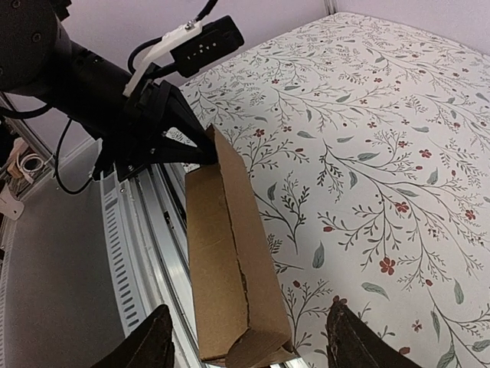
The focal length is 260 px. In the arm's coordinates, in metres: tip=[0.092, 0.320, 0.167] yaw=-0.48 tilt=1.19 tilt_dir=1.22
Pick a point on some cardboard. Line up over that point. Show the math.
Cardboard: pixel (257, 336)
Going straight down, the gripper lands at: (283, 337)
Offset right in the picture ≈ -0.011 m
Offset up in the picture ≈ 0.000 m
Picture right, in the arm's axes = (cos(yaw), sin(yaw)) = (cos(-0.48), sin(-0.48)) = (0.887, -0.462)
Picture up, in the arm's axes = (-sin(yaw), cos(yaw)) = (0.462, 0.887)
Move = offset right × picture right + offset up × picture up = -0.011 × (0.887, -0.462) + 0.000 × (0.462, 0.887) = (-0.010, 0.005) m
Target = tip + move = (0.092, 0.320) + (-0.010, 0.005) = (0.082, 0.325) m
Distance to move = √((-0.010)² + 0.005²) = 0.011 m
Lined up to begin with (within 0.02 m)? 0.011 < 0.02, so yes
